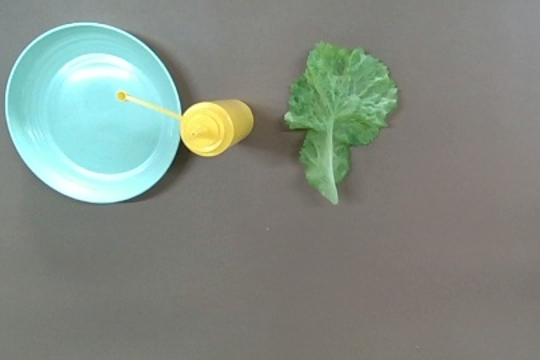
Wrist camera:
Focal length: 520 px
1. The mint-green plate at (83,127) is fixed in place; which horizontal direction should the green lettuce leaf at (343,114) be shifted to reach it?
left
2. Judging by the photo, is the green lettuce leaf at (343,114) more to the left or more to the right than the yellow squeeze bottle at (216,127)?
right
3. Is a gripper opening of 30 cm wide enough to fit around the mint-green plate at (83,127)?
Yes.
